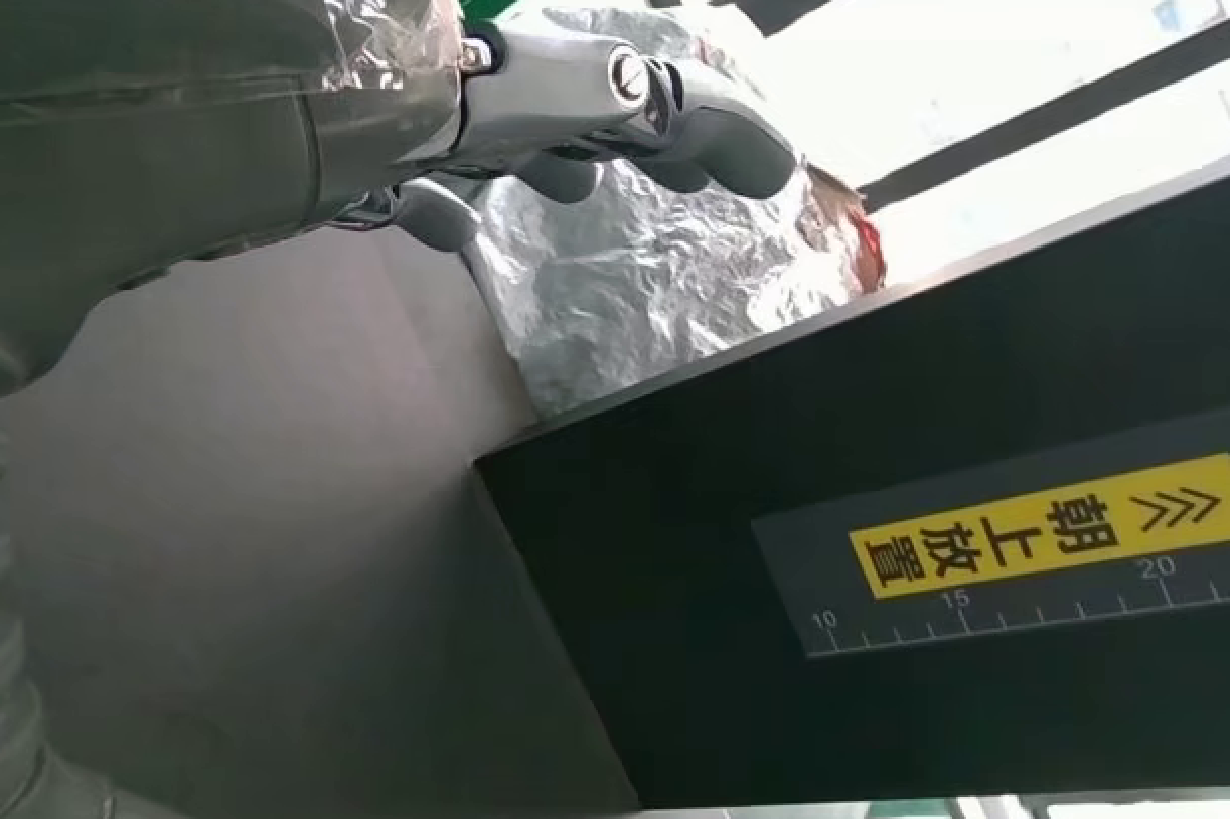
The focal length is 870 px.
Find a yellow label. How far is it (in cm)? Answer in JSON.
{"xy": [1174, 506], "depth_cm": 20.7}
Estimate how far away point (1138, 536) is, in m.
0.213
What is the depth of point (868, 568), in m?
0.251
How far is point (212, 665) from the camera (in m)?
0.215
